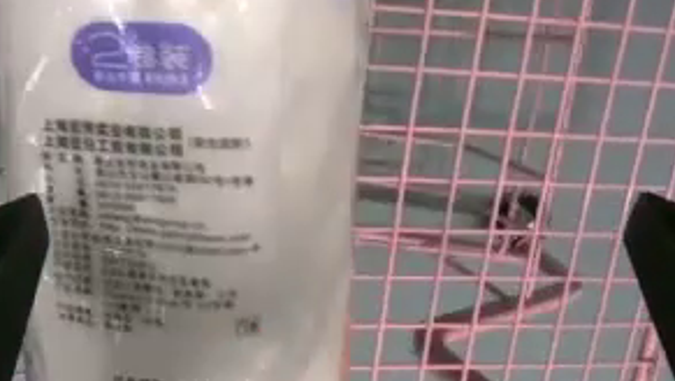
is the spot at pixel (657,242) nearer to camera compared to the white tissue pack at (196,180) Yes
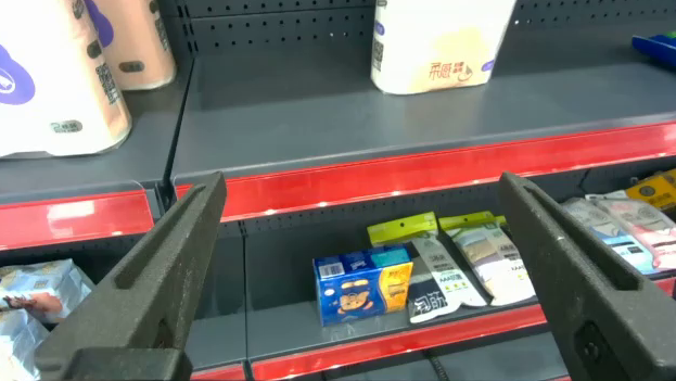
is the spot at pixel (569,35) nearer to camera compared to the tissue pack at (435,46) No
